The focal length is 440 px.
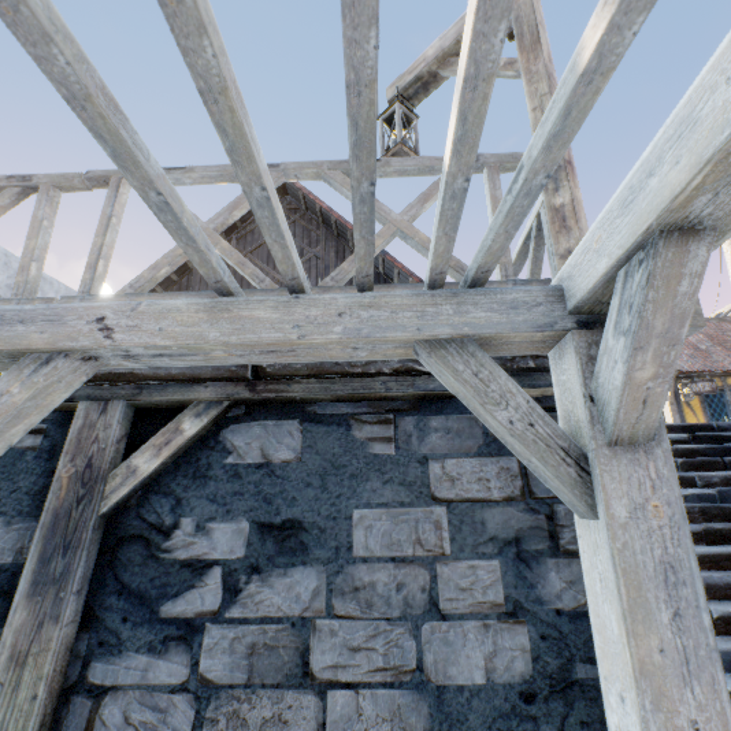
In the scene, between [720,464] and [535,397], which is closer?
[535,397]

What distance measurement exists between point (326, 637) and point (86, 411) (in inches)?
68.7

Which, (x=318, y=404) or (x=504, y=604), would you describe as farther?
(x=318, y=404)

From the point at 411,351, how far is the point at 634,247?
0.86 m

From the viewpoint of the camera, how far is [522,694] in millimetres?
1846

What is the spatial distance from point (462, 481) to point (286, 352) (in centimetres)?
116

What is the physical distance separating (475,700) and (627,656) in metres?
0.83

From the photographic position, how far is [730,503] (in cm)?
467

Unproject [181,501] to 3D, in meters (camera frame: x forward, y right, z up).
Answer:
(2.31, -0.96, -0.71)

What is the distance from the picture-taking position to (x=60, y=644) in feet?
6.39

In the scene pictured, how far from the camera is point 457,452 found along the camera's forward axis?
2357 millimetres

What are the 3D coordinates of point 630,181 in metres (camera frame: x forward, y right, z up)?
(1.21, 0.74, 0.51)

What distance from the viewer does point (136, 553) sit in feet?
7.21

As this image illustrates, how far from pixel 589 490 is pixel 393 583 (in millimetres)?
1055

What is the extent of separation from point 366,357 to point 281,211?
743 mm

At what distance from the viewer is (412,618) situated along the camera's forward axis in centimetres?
200

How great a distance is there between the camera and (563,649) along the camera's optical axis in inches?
75.3

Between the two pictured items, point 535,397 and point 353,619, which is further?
point 535,397

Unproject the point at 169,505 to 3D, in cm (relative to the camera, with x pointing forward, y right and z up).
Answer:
(230, -102, -73)

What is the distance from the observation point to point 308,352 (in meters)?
1.80

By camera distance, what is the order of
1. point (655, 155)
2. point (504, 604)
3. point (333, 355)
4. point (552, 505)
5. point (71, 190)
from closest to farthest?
point (655, 155) < point (333, 355) < point (504, 604) < point (552, 505) < point (71, 190)

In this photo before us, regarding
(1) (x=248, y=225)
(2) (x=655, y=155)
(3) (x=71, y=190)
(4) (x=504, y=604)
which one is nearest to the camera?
(2) (x=655, y=155)

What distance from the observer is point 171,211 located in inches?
49.2
